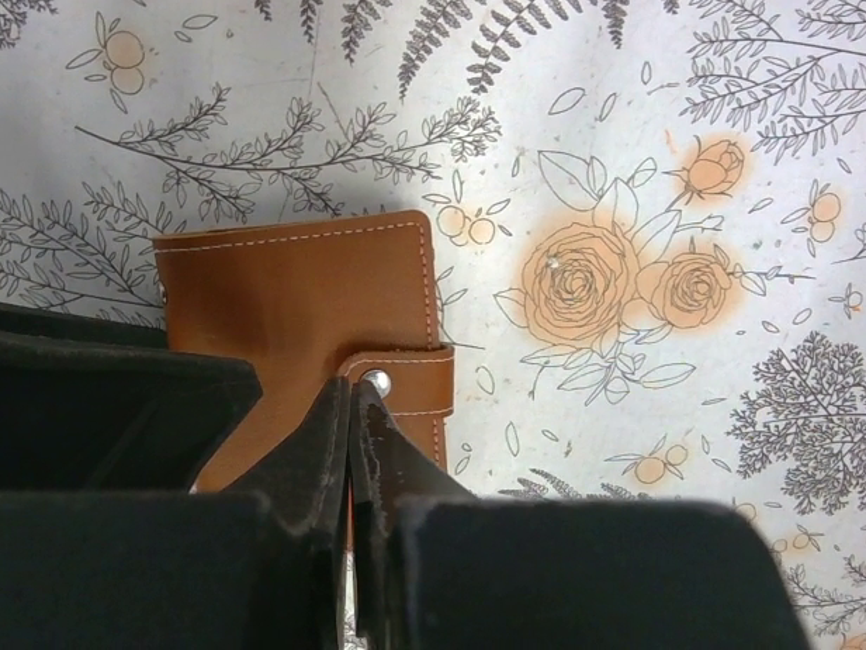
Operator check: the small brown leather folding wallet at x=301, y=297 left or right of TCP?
left
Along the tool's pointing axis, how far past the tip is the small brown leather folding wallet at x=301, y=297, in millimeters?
roughly 32 mm
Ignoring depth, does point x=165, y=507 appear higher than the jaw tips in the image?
no
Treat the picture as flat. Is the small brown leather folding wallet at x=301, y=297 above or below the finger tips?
above
